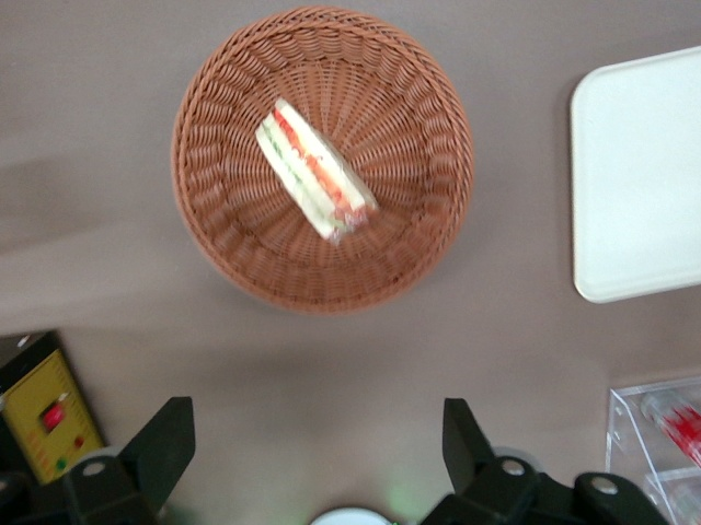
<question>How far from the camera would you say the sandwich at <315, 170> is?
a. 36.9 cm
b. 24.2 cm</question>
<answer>a.</answer>
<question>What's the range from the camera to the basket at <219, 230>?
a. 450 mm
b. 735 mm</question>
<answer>a.</answer>
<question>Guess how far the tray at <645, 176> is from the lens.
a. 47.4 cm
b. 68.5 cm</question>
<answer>a.</answer>
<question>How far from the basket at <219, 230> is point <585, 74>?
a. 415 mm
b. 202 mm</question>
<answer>a.</answer>
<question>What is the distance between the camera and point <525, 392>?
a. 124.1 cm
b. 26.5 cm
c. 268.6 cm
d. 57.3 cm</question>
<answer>d.</answer>
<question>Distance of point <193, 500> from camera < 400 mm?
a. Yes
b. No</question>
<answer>b.</answer>
